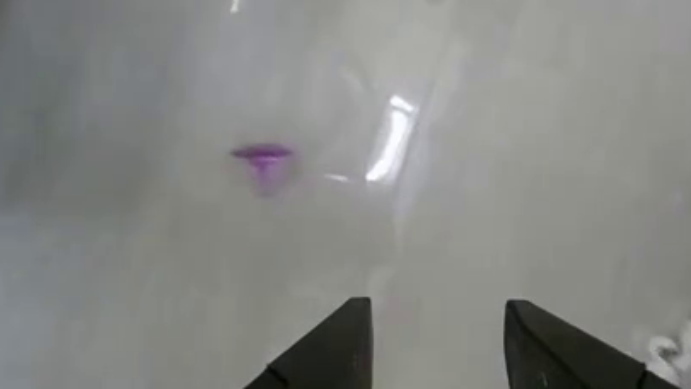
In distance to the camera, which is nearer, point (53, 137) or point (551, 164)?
point (53, 137)

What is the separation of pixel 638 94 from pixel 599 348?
0.742 ft

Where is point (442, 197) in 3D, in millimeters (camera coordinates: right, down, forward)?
(45, 1, 254)

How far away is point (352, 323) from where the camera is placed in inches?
3.59

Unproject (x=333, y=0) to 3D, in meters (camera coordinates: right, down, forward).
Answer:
(-0.005, -0.083, 0.245)

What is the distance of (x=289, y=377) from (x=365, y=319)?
26 millimetres

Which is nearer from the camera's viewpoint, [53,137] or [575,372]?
[575,372]

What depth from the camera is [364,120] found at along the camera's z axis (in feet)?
0.814

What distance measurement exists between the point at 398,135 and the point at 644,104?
12.6 centimetres

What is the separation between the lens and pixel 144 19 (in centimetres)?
23.6

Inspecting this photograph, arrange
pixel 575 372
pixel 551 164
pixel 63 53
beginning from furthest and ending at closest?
pixel 551 164
pixel 63 53
pixel 575 372

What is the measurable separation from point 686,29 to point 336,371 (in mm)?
279

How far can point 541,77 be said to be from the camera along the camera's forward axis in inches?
10.15

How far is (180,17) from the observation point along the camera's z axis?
0.237 metres

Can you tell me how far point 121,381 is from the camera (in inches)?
9.40

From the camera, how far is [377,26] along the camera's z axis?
0.812 ft

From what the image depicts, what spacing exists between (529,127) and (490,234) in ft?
0.178

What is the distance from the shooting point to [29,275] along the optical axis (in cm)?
23.3

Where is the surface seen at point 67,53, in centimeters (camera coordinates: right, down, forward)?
(-11.0, -5.6, 23.2)

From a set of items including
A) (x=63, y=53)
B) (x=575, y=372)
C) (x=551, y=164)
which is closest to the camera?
(x=575, y=372)

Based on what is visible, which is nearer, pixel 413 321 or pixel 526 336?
pixel 526 336

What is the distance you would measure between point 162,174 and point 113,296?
5.5 cm

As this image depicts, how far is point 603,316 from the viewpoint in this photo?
0.266 m
